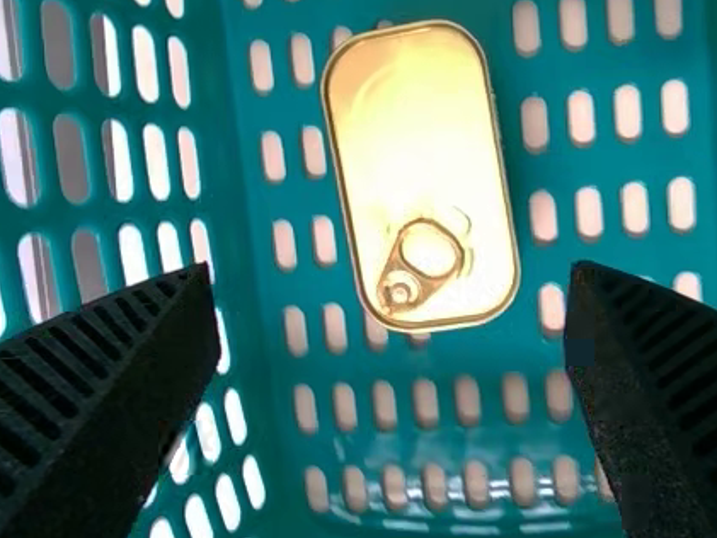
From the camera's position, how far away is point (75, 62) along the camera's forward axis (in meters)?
0.211

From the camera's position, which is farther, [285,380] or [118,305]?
[285,380]

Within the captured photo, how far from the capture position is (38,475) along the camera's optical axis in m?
0.083

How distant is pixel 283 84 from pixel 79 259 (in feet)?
0.384

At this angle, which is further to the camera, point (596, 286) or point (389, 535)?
point (389, 535)

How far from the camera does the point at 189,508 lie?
0.248 m

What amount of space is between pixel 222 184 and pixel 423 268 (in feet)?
0.321

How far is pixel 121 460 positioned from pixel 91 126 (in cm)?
14.1

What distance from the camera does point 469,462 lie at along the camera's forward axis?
28.5 centimetres

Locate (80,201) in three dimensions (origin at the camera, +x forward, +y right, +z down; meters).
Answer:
(0.210, -0.083, -0.020)

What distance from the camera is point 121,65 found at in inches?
9.06

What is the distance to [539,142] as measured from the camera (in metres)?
0.261

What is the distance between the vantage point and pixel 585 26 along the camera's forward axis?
0.826 ft

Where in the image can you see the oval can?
(423, 147)

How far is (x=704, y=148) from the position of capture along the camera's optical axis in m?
0.245

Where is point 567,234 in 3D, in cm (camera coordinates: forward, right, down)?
(26.3, 8.5, -1.4)

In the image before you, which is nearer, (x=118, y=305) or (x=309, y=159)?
(x=118, y=305)

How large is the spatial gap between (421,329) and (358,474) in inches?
3.95

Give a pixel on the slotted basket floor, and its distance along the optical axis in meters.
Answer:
[637, 19], 0.246 meters
